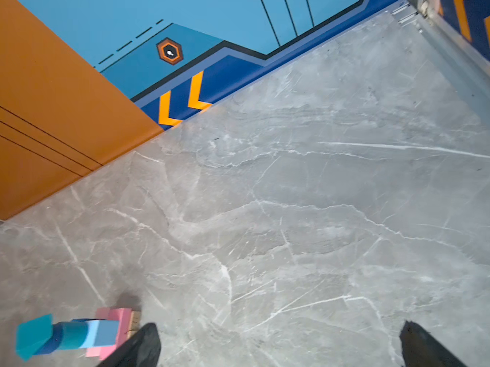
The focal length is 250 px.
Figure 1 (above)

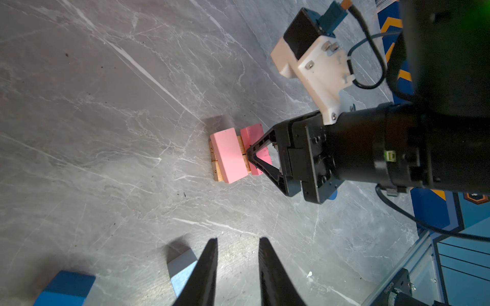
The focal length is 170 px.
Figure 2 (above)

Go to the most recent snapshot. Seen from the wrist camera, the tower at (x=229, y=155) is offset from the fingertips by 0.9 centimetres left.
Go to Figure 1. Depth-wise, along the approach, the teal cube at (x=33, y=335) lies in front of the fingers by 12.6 centimetres.
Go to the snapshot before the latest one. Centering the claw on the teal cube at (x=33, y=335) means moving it 28.2 centimetres left and 17.5 centimetres down.
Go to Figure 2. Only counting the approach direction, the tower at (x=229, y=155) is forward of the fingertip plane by 12.4 centimetres.
